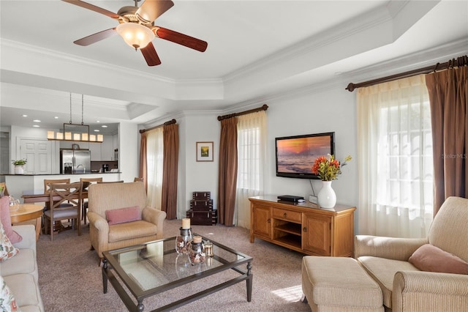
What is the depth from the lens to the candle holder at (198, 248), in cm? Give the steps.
Opposite edges: (194, 235), (198, 263)
Physical span parallel to the image plane ≈ 25.5 cm
Span in pixels = √((198 − 194)² + (263 − 235)²) = 28 px
Focal length ≈ 250 px
Depth = focal length × physical span ÷ span in pixels = 250 × 25.5 ÷ 28 = 227.7 cm
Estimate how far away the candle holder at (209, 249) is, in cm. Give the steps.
Opposite edges: (208, 240), (208, 256)
Physical span parallel to the image plane ≈ 15.2 cm
Span in pixels = 256 − 240 = 16 px
Depth = focal length × physical span ÷ span in pixels = 250 × 15.2 ÷ 16 = 237.5 cm
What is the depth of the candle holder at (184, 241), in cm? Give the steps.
Opposite edges: (185, 228), (181, 253)
Physical span parallel to the image plane ≈ 24.1 cm
Span in pixels = √((185 − 181)² + (253 − 228)²) = 25 px
Depth = focal length × physical span ÷ span in pixels = 250 × 24.1 ÷ 25 = 241.0 cm
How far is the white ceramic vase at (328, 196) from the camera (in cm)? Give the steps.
Opposite edges: (327, 180), (327, 209)
Physical span parallel to the image plane ≈ 34.8 cm
Span in pixels = 209 − 180 = 29 px
Depth = focal length × physical span ÷ span in pixels = 250 × 34.8 ÷ 29 = 300.0 cm
